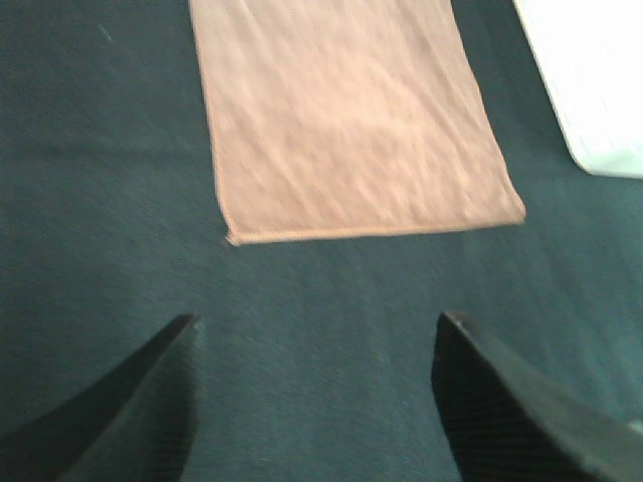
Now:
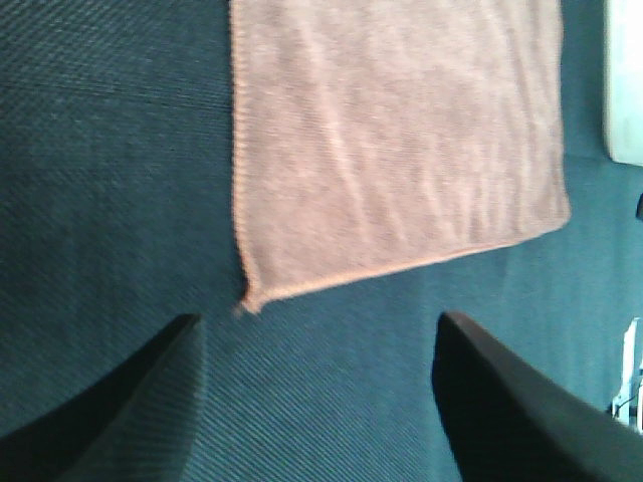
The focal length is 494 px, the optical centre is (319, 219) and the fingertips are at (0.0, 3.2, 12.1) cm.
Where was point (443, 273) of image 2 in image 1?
[390, 242]
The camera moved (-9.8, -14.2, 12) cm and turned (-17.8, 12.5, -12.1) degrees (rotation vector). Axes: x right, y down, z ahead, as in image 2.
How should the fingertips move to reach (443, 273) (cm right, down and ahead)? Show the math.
Same point in image 1: (390, 242)
Lens distortion: small
Without the rotation = (390, 242) rotated by (17.8, -12.5, 12.1) degrees = (292, 90)
Shift in y = 90 − 273 = -183 px
Pixels from centre = 90 − 219 = -129 px
Depth = (focal length × move down − pixels from centre × move ahead) / shift = (494 × (-14.2) − (-129) × 12) / (-183) = (-7014.8 − (-1548)) / (-183) = -5466.8 / (-183) = 29.9 cm
Right of the camera = (x − centre x) × depth / focal length = (443 − 319) × 29.9 / 494 = 7.5 cm
Down from the camera = (y − centre y) × depth / focal length = (273 − 219) × 29.9 / 494 = 3.3 cm
From the fingertips = (right, down, depth) − fingertips = (7.5, 3.3, 29.9) − (0.0, 3.2, 12.1) = (7.5, 0.1, 17.8) cm
Would the fingertips close on that exact spot? no
